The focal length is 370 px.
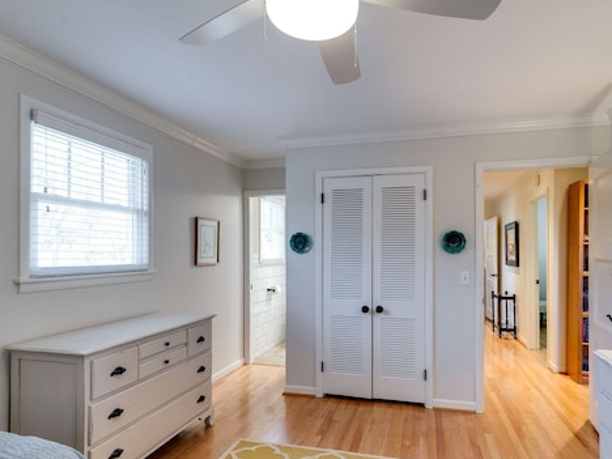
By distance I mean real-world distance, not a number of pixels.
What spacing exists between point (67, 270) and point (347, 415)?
7.52 feet

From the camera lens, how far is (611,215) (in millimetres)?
2332

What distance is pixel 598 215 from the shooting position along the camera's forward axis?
8.42 feet

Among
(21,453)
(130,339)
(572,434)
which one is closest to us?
(21,453)

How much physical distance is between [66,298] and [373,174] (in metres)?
2.45

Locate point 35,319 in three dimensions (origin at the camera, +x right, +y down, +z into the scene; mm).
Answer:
(-1504, 512, 2157)

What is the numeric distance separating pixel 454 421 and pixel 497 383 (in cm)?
107

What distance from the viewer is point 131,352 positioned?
2.15 meters

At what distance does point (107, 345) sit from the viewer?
1.98 metres

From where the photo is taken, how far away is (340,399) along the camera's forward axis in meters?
3.32

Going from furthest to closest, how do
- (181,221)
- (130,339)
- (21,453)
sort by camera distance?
(181,221) > (130,339) > (21,453)

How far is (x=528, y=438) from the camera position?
2.48 metres

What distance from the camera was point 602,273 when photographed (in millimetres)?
2490

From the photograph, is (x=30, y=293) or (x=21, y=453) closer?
(x=21, y=453)

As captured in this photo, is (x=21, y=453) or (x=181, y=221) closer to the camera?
(x=21, y=453)

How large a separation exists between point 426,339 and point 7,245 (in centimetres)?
293

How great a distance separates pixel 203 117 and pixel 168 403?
215 centimetres

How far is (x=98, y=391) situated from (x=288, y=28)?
75.4 inches

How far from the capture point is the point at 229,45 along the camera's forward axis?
204 cm

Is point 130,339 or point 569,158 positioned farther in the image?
point 569,158

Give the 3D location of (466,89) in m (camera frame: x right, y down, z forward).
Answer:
(1.06, -0.92, 2.45)

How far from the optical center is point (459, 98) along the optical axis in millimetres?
2591

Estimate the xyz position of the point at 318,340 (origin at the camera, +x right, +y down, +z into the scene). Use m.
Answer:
(0.12, 1.04, 3.43)
